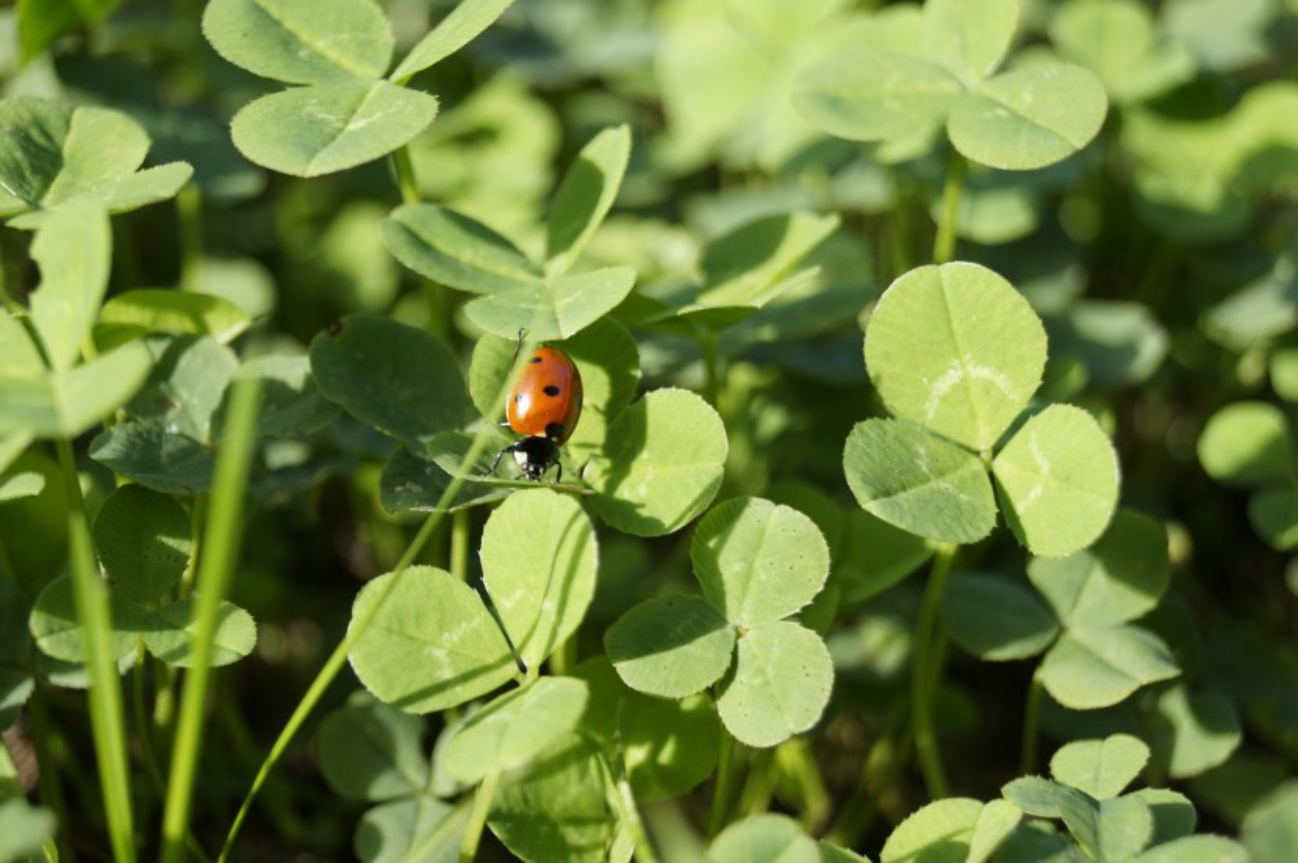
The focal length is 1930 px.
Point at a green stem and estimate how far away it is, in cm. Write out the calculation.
Position in the image: (929, 676)
Edges: (929, 798), (939, 547)
Apparent size = √((939 − 929)² + (798 − 547)²) = 251 px
Real size ≈ 1.6 cm
Distance = focal length × real size / apparent size = 1930 × 1.6 / 251 = 12.3 cm
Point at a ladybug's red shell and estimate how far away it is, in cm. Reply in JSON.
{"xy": [546, 397], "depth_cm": 11.3}
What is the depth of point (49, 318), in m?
0.102
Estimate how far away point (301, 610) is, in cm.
15.0
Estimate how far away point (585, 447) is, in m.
0.117
